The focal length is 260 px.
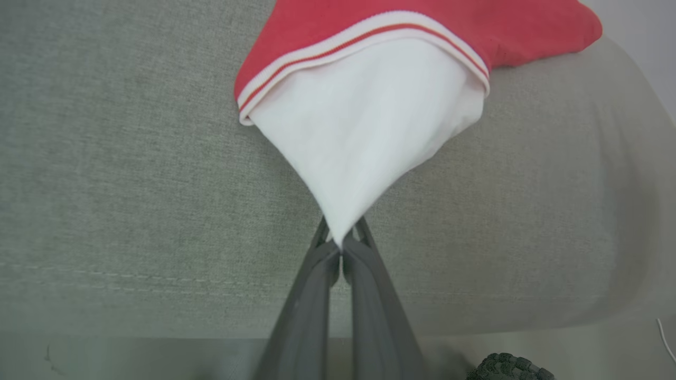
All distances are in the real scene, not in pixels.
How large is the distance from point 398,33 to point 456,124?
0.175 ft

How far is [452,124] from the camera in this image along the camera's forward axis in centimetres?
13.0

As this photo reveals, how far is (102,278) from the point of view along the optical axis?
0.112m

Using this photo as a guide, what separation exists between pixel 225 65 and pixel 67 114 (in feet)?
0.248

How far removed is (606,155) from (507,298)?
0.199 metres

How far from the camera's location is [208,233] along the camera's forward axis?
0.126m

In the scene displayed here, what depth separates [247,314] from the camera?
0.433 feet

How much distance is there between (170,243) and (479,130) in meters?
0.212

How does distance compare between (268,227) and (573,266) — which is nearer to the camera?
(268,227)

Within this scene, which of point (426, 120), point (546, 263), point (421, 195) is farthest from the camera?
point (546, 263)

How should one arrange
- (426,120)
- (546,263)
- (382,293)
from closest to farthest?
(382,293) → (426,120) → (546,263)

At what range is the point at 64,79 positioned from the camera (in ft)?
0.360

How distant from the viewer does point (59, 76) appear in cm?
10.9

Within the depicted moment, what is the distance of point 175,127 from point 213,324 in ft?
0.330

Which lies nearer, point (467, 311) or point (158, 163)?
point (158, 163)

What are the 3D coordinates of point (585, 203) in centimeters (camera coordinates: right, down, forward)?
(21.9, 0.1, 21.8)

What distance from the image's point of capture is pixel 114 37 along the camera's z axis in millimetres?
119

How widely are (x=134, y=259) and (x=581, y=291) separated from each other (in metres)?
0.336

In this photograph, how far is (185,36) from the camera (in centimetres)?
13.1

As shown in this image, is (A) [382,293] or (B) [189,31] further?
(B) [189,31]

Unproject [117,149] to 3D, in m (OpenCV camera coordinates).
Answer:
(-0.103, -0.025, 0.115)

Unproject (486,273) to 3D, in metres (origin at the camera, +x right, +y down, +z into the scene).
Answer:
(0.106, 0.051, 0.180)

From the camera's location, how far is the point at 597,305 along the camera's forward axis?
0.234 metres
